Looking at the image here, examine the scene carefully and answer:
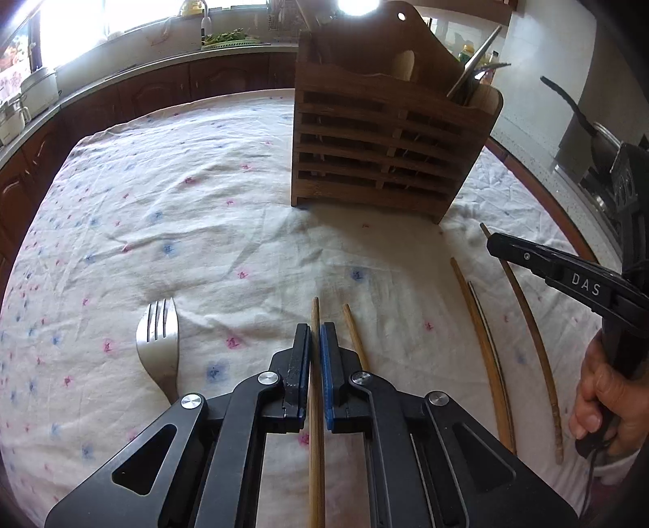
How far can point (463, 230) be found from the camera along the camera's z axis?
214 millimetres

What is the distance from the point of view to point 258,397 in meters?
0.066

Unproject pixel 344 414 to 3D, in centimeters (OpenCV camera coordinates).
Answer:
(1.0, 4.3, 6.4)

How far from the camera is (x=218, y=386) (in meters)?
0.116

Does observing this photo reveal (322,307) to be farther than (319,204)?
No

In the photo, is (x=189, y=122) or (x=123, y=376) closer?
(x=123, y=376)

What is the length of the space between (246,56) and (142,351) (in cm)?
116.4

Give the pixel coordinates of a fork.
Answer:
(158,345)

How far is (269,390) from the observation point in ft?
0.229

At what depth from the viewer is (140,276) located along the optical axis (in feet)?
0.480

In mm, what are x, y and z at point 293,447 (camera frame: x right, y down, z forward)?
(-9, 91, 102)

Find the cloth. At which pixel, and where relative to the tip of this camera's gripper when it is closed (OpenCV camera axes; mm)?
(202,211), offset (-89, -79, 57)

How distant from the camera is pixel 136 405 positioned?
99 millimetres

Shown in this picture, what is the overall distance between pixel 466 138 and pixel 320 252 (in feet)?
0.465

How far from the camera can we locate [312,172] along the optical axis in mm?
181

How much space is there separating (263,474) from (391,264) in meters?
0.158

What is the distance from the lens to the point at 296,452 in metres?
0.101

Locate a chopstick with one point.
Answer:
(316, 406)

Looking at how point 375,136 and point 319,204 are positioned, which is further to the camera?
point 319,204

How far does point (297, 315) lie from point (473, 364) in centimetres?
12.5

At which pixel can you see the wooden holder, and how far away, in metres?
(385,146), 0.158 metres
